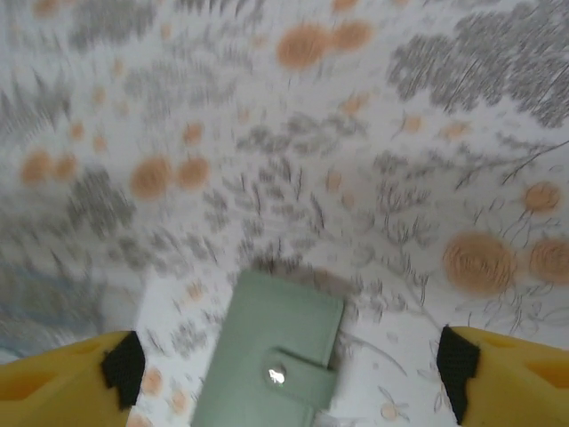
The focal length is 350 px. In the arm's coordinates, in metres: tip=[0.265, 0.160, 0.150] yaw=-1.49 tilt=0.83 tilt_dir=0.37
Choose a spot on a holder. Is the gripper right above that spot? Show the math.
Holder: pixel (271, 342)
Going straight down, the gripper lands at: (355, 340)
Error right in the picture ≈ -0.051 m
Error up in the picture ≈ -0.001 m
Picture right, in the arm's axes = (cos(yaw), sin(yaw)) = (cos(-1.49), sin(-1.49)) = (0.081, -0.997)
Picture up, in the arm's axes = (-sin(yaw), cos(yaw)) = (0.997, 0.081)
Move = error right × picture right + error up × picture up = -0.051 × (0.081, -0.997) + (-0.001) × (0.997, 0.081) = (-0.005, 0.051) m
New position = tip + move = (0.265, 0.160) + (-0.005, 0.051) = (0.260, 0.211) m
Distance to move = √((-0.005)² + 0.051²) = 0.051 m
Lined up (within 0.02 m)? 0.051 ≥ 0.02, so no
